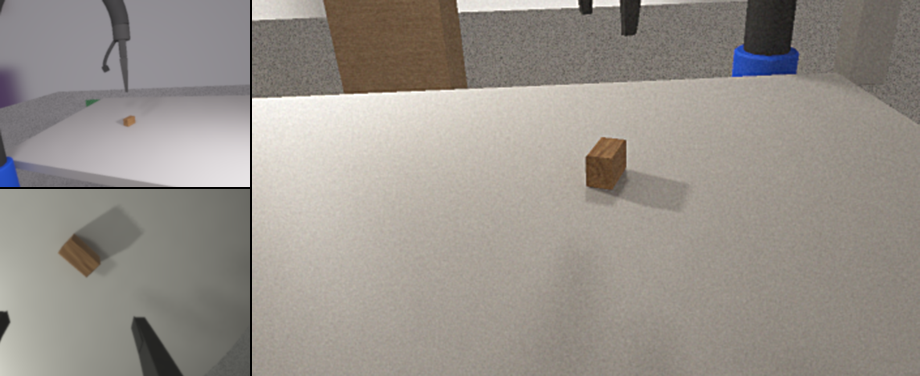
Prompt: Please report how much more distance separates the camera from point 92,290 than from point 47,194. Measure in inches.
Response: 2.8 inches

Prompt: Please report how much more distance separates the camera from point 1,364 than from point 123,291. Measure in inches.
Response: 2.0 inches

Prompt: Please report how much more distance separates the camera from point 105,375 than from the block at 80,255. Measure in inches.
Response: 6.5 inches

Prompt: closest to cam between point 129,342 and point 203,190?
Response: point 203,190

